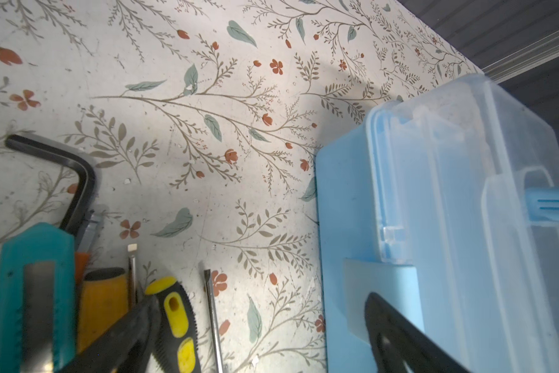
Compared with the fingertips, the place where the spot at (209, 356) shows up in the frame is lower.
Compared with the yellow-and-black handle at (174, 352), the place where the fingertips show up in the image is higher.
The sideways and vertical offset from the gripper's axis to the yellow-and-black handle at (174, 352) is 4.9 centimeters to the left and 4.6 centimeters down.
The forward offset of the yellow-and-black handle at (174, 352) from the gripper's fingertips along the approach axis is 0.7 centimeters.
